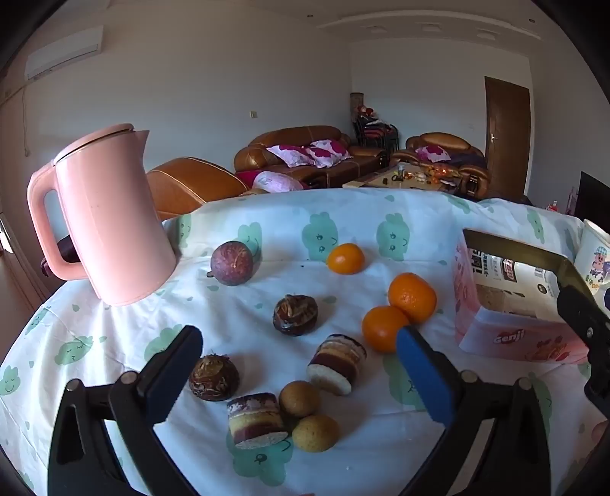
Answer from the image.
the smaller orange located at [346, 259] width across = 4.2 cm
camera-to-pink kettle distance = 22.8 cm
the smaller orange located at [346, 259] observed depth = 24.8 cm
